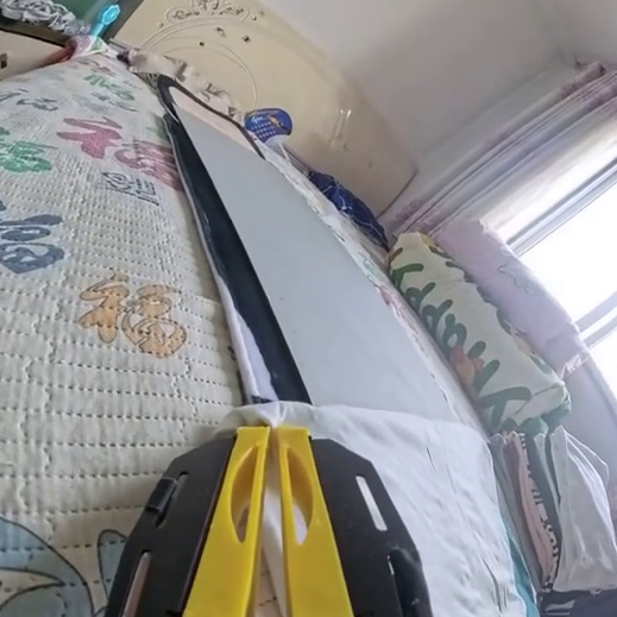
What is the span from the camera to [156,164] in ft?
2.165

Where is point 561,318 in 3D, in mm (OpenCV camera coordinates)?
(1483, -62, 1700)

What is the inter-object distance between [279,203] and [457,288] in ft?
4.441

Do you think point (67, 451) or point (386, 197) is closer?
point (67, 451)

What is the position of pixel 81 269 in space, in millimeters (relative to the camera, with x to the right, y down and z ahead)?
(-215, -53, 286)

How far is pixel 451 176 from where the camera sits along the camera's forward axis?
3.173 m

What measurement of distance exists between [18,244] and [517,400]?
6.278 feet

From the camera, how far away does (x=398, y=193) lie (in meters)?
3.759

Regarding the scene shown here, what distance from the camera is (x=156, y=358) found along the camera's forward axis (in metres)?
0.270

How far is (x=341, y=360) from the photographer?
53.1 centimetres

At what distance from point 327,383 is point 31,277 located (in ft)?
1.179

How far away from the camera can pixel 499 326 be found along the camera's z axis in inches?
70.12

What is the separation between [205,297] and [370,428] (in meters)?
0.271

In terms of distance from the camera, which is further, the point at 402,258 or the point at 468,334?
the point at 402,258

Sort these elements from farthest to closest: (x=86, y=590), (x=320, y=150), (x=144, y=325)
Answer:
(x=320, y=150) > (x=144, y=325) > (x=86, y=590)

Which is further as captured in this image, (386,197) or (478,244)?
(386,197)

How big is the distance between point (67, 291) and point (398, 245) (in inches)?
92.49

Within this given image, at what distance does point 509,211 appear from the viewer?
2.710 metres

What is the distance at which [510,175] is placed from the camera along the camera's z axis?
273.7 cm

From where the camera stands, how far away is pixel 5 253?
237 mm

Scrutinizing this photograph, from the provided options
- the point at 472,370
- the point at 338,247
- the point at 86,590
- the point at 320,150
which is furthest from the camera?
the point at 320,150

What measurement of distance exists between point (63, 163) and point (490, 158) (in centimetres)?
350.8

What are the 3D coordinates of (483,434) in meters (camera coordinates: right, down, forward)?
(0.806, 0.510, 1.331)
